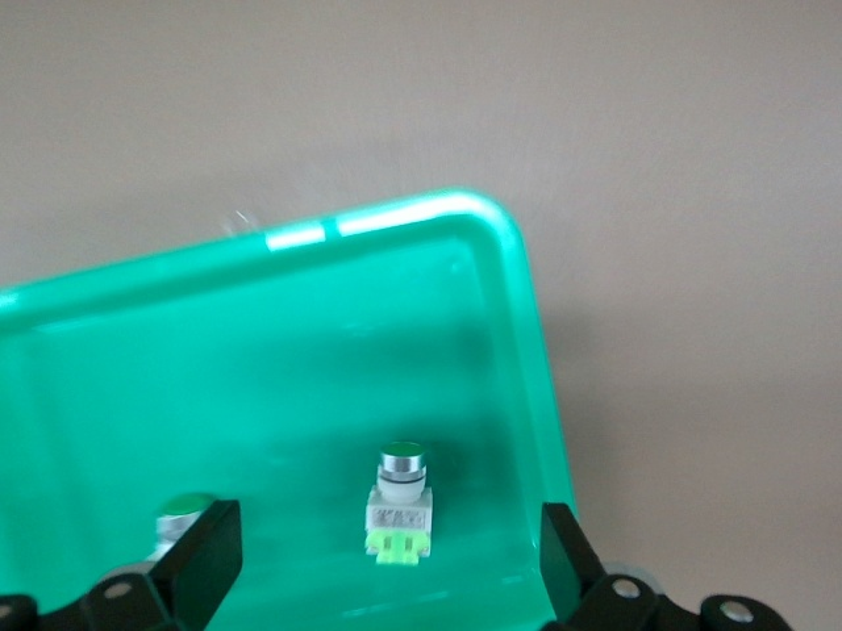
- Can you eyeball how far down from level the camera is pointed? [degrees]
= 84
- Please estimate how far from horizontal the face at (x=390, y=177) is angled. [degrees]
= 0
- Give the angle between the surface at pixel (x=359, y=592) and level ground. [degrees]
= 1
